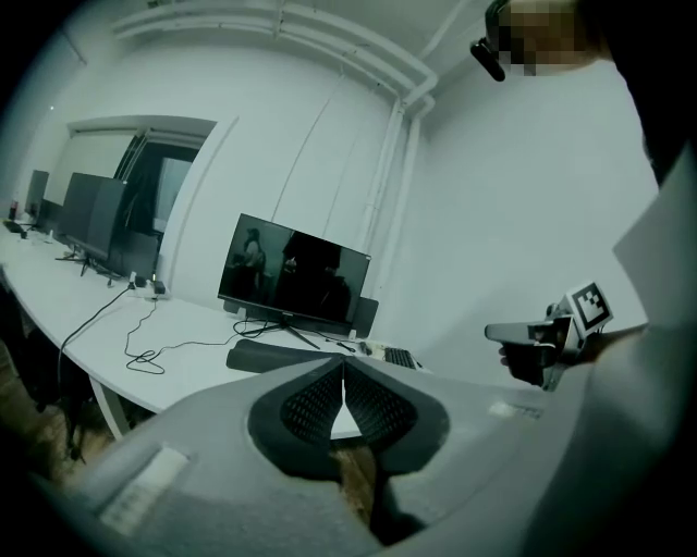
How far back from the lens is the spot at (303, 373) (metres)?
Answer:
0.081m
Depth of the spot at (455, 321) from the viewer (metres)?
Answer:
0.760m
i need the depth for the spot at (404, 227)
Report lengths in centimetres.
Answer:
114.7cm
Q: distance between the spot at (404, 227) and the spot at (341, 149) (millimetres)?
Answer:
710mm
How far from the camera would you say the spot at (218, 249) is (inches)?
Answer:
29.4in
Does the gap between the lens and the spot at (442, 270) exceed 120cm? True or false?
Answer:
false
